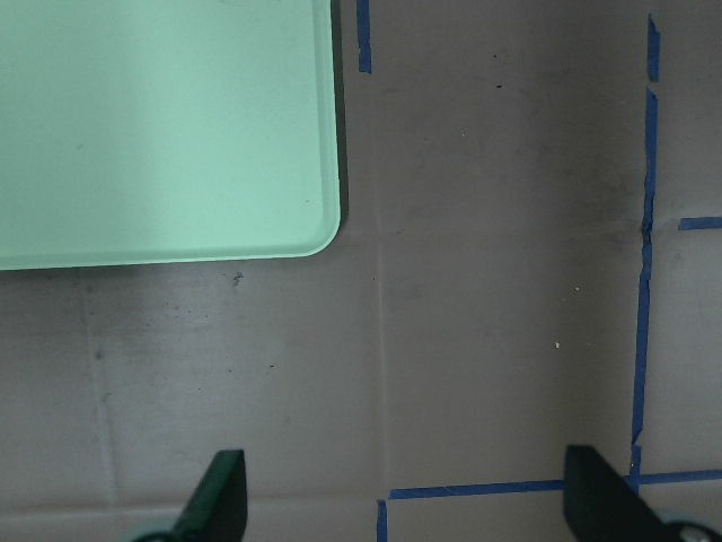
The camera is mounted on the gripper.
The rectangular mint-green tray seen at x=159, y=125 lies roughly 0.358 meters from the fingertips.
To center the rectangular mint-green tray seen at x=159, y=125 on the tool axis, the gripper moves 0.178 meters left and 0.148 meters up.
